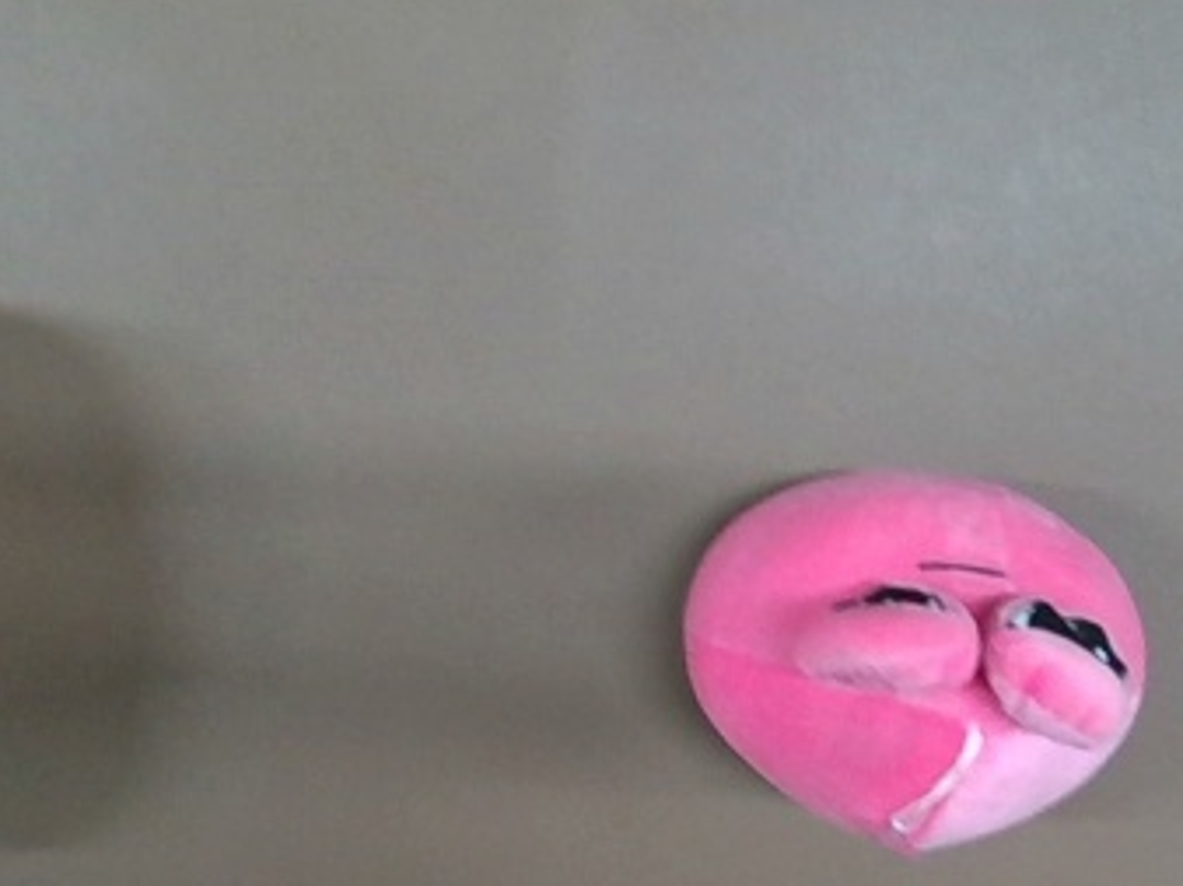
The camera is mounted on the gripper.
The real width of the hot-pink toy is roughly 6.9 inches.
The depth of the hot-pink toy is 17.6 inches.
